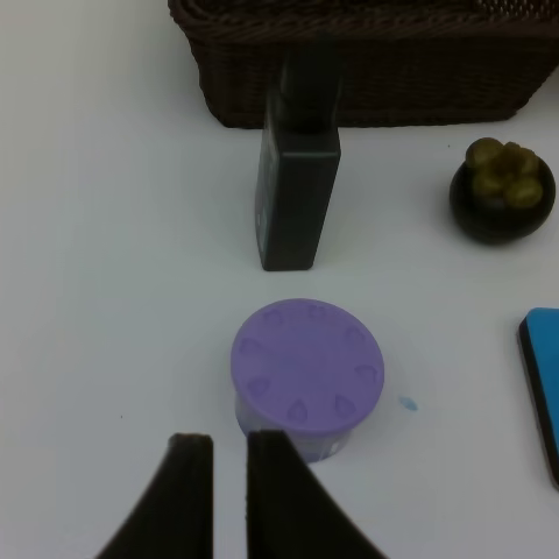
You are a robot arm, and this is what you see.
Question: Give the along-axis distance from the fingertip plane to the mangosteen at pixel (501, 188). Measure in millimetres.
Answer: 313 millimetres

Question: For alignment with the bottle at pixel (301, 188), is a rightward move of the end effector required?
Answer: yes

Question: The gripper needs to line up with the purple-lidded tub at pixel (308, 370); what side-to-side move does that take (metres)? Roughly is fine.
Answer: right by 0.05 metres

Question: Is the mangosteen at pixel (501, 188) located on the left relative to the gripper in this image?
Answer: no

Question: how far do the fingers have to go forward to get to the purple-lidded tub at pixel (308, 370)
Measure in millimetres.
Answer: 201 millimetres

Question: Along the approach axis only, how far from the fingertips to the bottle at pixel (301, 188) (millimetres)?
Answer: 272 millimetres

